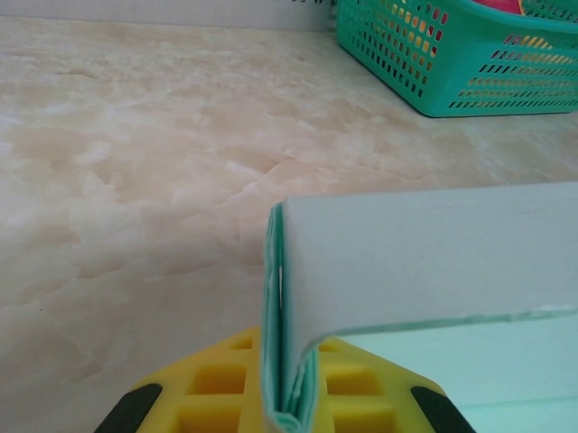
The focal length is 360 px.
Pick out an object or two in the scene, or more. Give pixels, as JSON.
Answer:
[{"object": "box", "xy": [424, 262]}]

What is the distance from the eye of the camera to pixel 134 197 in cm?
19.7

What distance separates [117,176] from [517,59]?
1.126 ft

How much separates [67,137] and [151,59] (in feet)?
0.446

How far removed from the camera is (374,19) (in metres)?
0.373

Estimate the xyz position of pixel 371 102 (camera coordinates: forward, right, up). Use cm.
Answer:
(35.2, 8.8, 11.7)

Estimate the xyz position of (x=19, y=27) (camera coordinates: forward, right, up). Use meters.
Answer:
(0.308, -0.231, 0.168)

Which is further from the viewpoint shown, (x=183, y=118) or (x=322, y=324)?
(x=183, y=118)

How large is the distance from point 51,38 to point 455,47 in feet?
1.137

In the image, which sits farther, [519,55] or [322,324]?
[519,55]

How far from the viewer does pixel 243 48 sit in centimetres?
38.0

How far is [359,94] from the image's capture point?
361 mm

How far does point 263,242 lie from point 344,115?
0.179 metres

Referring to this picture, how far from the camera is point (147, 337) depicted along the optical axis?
5.68 inches

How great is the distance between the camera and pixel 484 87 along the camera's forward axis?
335 mm

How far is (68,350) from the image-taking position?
0.134 metres

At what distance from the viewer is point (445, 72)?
1.018 feet

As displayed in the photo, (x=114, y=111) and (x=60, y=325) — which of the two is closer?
(x=60, y=325)
